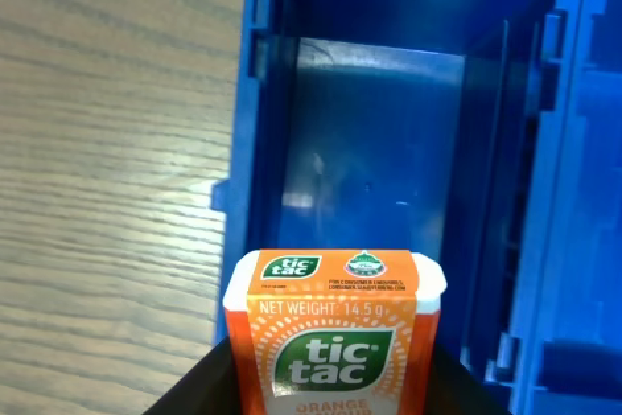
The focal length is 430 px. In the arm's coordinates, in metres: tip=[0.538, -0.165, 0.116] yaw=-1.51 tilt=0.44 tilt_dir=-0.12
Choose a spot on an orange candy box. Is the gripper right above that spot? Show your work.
Orange candy box: at (336, 340)
Where the gripper would land: (324, 360)
Gap right in the picture: about 0.001 m
Gap up in the picture: about 0.012 m
Picture right, in the arm's axes = (cos(yaw), sin(yaw)) = (cos(-1.51), sin(-1.51)) = (0.061, -0.998)
Picture up, in the arm's axes = (-sin(yaw), cos(yaw)) = (0.998, 0.061)
Move = gap right * picture right + gap up * picture up = 0.001 * (0.061, -0.998) + 0.012 * (0.998, 0.061) = (0.012, 0.000) m
Target = tip + move = (0.538, -0.165) + (0.012, 0.000) = (0.550, -0.165) m
Distance to move = sqrt(0.012^2 + 0.000^2) = 0.012 m
Lined up (within 0.02 m)? 0.012 < 0.02, so yes
